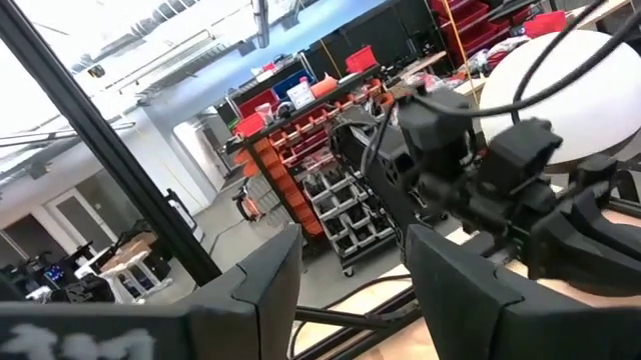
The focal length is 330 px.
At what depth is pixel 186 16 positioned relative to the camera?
3646 millimetres

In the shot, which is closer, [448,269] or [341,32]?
[448,269]

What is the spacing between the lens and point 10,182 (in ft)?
14.010

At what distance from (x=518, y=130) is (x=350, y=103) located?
191.5 cm

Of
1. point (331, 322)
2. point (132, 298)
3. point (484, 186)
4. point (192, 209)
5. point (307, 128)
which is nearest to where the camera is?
point (484, 186)

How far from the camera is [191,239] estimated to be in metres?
0.548

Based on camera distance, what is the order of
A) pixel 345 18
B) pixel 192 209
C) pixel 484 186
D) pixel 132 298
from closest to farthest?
pixel 484 186 → pixel 132 298 → pixel 345 18 → pixel 192 209

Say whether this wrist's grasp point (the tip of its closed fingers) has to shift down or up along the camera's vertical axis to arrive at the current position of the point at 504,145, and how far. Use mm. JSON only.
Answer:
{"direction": "up", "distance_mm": 47}

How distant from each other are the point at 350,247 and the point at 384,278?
1.546 meters

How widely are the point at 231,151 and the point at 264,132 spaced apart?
39.5 cm

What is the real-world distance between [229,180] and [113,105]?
1866mm

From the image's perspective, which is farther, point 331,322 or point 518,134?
point 331,322

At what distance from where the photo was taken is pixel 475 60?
2.393 m

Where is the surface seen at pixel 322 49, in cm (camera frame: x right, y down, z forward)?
(0.5, -175.7, 427.3)

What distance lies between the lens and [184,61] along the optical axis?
4357 mm

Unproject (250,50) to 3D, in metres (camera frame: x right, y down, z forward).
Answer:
(-1.035, -1.925, 4.712)

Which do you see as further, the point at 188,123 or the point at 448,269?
the point at 188,123

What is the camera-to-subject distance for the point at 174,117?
15.808 feet

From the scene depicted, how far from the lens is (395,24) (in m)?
4.374

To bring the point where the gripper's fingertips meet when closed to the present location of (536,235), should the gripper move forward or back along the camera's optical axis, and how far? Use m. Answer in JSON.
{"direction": "forward", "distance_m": 0.133}

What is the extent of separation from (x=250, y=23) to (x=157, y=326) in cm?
494.9

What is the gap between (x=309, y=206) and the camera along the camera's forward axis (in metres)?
2.568

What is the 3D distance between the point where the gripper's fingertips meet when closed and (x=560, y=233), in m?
0.213

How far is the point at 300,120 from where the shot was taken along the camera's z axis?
2170mm

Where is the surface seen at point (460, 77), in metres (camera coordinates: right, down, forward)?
(1.008, -0.760, 2.338)

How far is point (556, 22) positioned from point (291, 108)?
1942 mm

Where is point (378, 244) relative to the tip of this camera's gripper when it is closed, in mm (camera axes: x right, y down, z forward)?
(394, 431, 2207)
